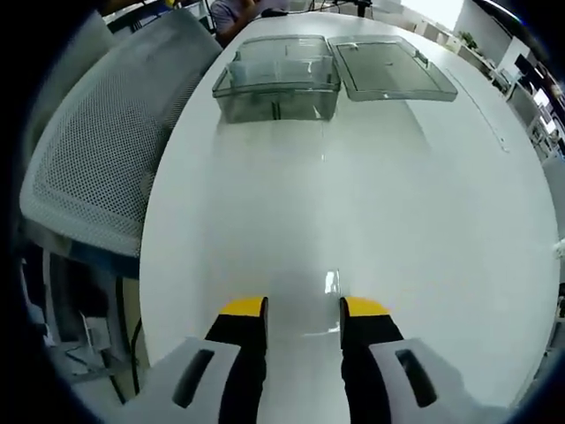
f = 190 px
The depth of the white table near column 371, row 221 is 13.8 cm.
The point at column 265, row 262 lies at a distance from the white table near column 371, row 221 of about 8.6 cm.
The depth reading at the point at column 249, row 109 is 15.3 cm.
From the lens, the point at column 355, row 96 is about 13.4 cm away.
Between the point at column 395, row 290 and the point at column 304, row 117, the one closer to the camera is the point at column 395, row 290.
